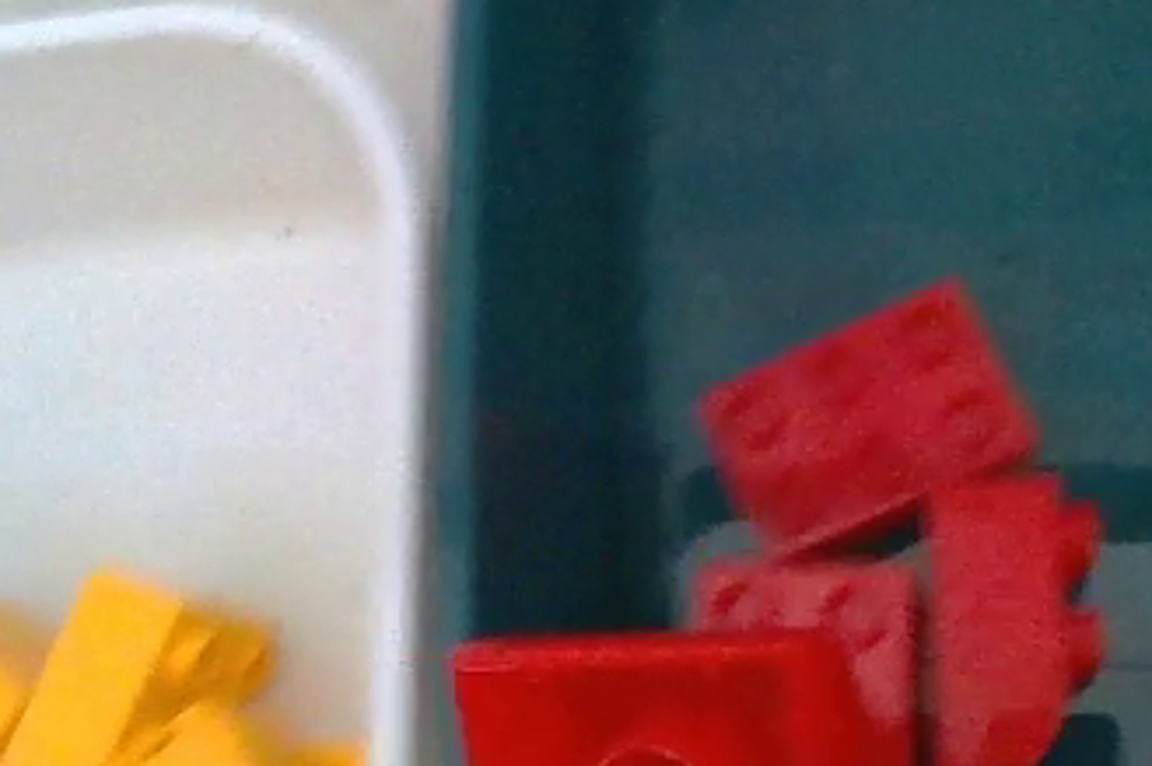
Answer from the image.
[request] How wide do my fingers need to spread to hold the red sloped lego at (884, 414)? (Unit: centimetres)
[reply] Best guess: 3.4 cm.
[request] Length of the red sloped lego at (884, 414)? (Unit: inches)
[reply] 1.9 in, roughly.
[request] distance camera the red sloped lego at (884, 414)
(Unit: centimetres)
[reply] Approximately 22.9 cm.
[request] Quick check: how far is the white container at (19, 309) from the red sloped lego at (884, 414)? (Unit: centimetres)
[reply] They're about 18.7 cm apart.
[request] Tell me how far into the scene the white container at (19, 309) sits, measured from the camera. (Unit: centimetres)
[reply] Close to 28.8 cm.
